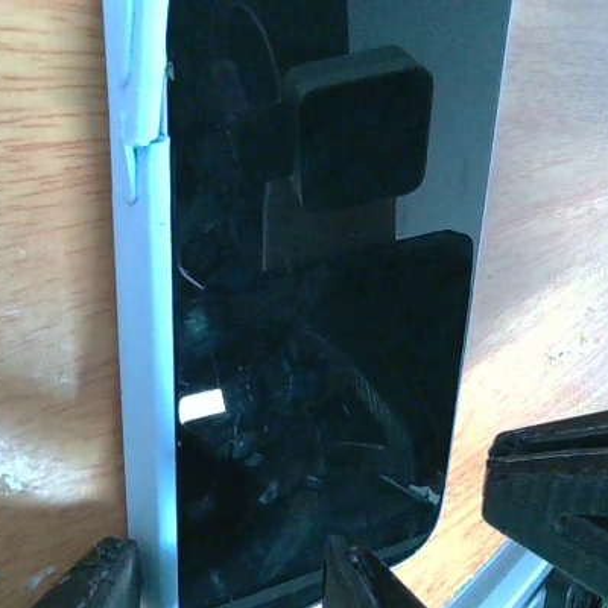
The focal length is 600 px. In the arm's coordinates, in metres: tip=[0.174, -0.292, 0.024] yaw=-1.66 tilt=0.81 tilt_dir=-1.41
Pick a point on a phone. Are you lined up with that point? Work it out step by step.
Phone: at (324, 380)
Where the gripper would land if lowered straight down: (212, 559)
Error right in the picture ≈ 0.025 m
Error up in the picture ≈ 0.026 m
Picture right, in the arm's axes = (cos(yaw), sin(yaw)) = (cos(-1.66), sin(-1.66)) = (-0.089, -0.996)
Picture up, in the arm's axes = (-sin(yaw), cos(yaw)) = (0.996, -0.089)
Move = error right · picture right + error up · picture up = 0.025 · (-0.089, -0.996) + 0.026 · (0.996, -0.089) = (0.024, -0.027) m
Target = tip + move = (0.174, -0.292) + (0.024, -0.027) = (0.198, -0.319) m
Length of the move = √(0.024² + (-0.027)²) = 0.036 m
Lined up (within 0.02 m)? 0.036 ≥ 0.02, so no
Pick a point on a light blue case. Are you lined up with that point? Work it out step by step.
Light blue case: at (145, 456)
Where the gripper would land if lowered straight down: (212, 559)
Error right in the picture ≈ -0.010 m
Error up in the picture ≈ 0.021 m
Picture right, in the arm's axes = (cos(yaw), sin(yaw)) = (cos(-1.66), sin(-1.66)) = (-0.089, -0.996)
Picture up, in the arm's axes = (-sin(yaw), cos(yaw)) = (0.996, -0.089)
Move = error right · picture right + error up · picture up = -0.010 · (-0.089, -0.996) + 0.021 · (0.996, -0.089) = (0.022, 0.008) m
Target = tip + move = (0.174, -0.292) + (0.022, 0.008) = (0.196, -0.284) m
Length of the move = √(0.022² + 0.008²) = 0.023 m
Lined up (within 0.02 m)? 0.023 ≥ 0.02, so no
